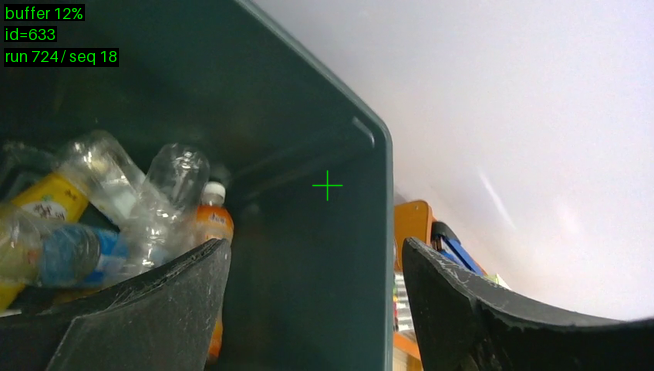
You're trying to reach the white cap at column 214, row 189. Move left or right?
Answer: Left.
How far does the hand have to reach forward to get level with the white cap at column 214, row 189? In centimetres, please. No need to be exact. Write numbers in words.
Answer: Twenty-two centimetres.
